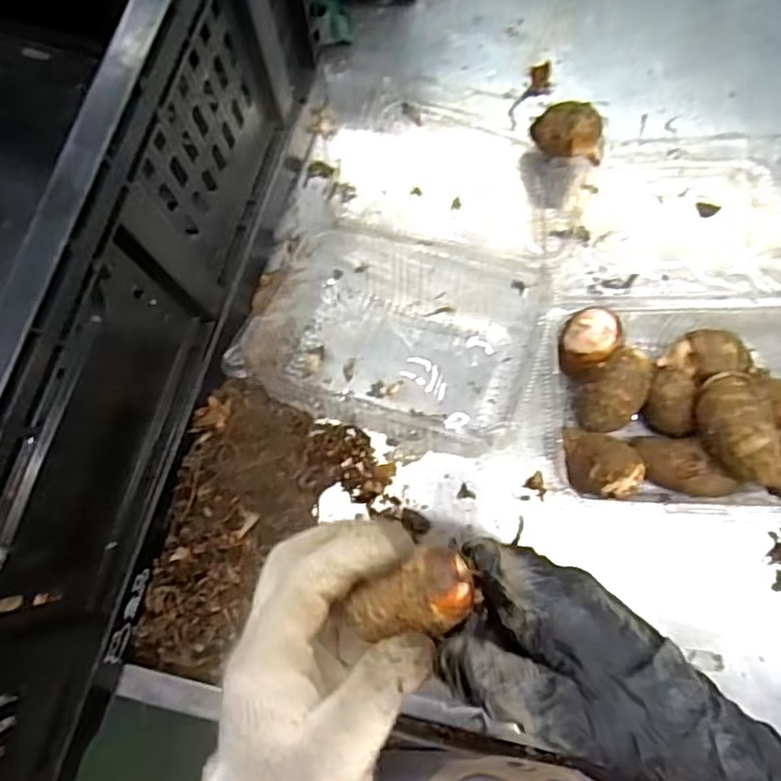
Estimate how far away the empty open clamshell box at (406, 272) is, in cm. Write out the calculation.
Endpoints: (460, 132), (340, 420)
Real size ≈ 21.3 cm
Size in pixels = √((460 − 340)² + (420 − 132)²) = 312 px
Focal length ≈ 650 px
Depth = focal length × real size ÷ size in pixels = 650 × 21.3 ÷ 312 = 44.4 cm
